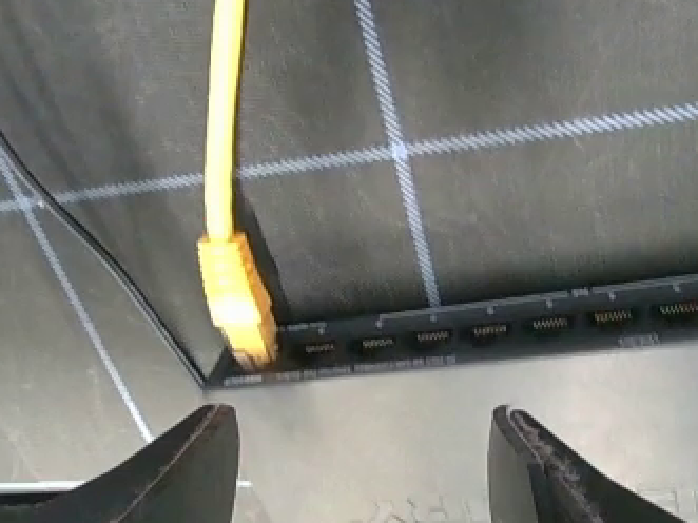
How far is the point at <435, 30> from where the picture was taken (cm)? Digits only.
17.1
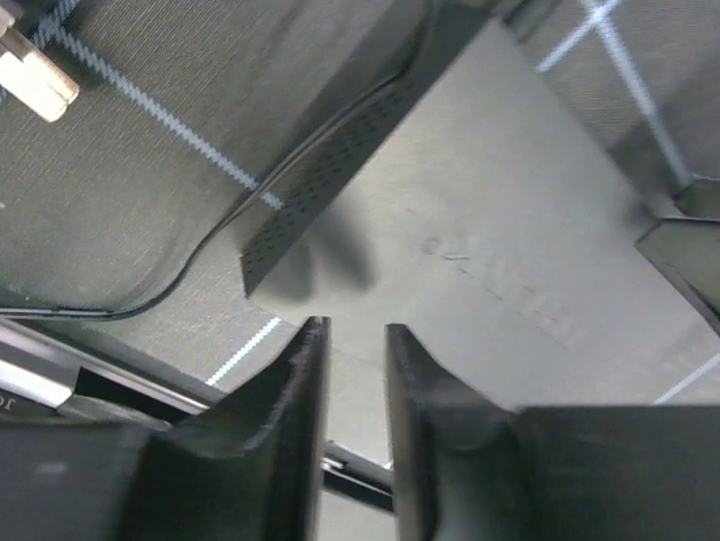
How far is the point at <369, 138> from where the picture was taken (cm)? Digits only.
14.3
